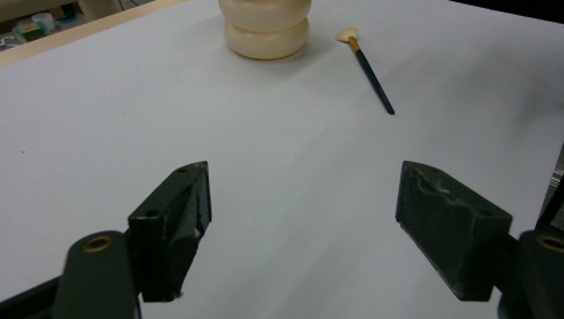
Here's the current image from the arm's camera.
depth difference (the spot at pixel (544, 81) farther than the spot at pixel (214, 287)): 5.9 in.
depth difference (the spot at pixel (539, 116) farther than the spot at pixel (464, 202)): 8.0 in.
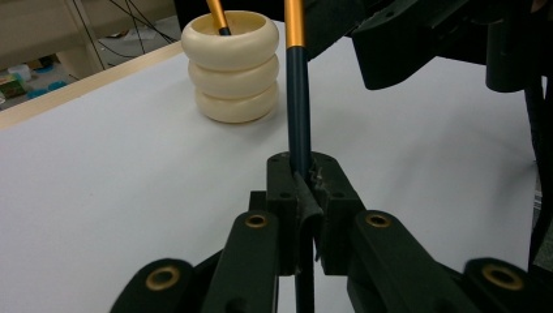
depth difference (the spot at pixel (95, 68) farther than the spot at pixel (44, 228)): 51.1 in.
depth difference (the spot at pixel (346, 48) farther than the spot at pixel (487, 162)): 8.2 in.
